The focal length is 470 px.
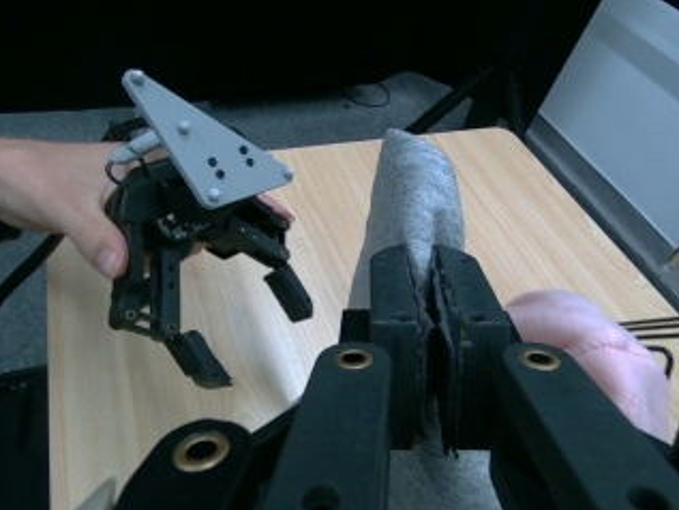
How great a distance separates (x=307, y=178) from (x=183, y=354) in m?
0.326

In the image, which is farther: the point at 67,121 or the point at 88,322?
the point at 67,121

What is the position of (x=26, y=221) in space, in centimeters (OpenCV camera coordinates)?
(-17.9, -1.9, 28.3)

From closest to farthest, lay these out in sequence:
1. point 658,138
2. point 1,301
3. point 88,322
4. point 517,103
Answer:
point 88,322
point 1,301
point 658,138
point 517,103

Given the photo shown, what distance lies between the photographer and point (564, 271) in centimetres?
50.6

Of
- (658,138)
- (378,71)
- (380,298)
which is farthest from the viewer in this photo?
(378,71)

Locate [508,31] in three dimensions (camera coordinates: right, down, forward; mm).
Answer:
(525, -695, 1396)

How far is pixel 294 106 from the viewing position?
1634mm

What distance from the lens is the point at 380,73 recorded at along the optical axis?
1.667 m

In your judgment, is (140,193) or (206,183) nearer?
(206,183)

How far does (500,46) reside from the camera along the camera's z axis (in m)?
1.447

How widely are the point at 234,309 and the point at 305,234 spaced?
115mm

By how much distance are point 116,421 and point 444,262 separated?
1.094 ft

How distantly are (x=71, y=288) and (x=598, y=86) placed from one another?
5.386 feet

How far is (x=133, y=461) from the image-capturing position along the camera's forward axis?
33.5 centimetres

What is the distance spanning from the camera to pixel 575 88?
156.8cm

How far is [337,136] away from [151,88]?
137.4cm

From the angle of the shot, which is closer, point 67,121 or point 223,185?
point 223,185

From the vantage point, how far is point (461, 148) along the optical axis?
0.633m

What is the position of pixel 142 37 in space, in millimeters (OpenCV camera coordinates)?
(-533, -593, 1313)

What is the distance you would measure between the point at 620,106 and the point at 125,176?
5.278ft

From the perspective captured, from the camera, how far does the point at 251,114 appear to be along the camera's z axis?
1.571 meters

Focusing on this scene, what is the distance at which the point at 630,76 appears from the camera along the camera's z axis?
1373mm
